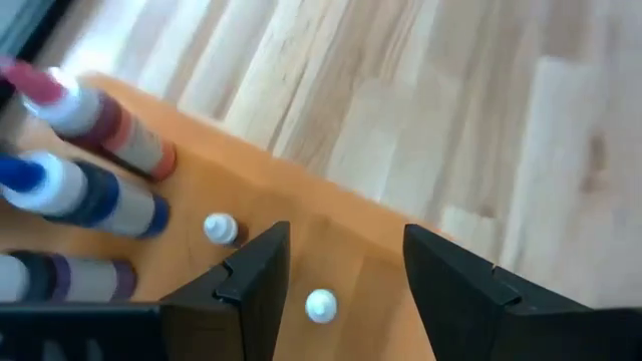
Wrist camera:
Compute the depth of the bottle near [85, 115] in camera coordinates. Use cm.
~16.5 cm

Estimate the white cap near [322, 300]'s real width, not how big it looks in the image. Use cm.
~1.7 cm

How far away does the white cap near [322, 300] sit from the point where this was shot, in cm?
~17.6 cm

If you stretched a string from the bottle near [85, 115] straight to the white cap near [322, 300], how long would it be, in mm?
~157 mm

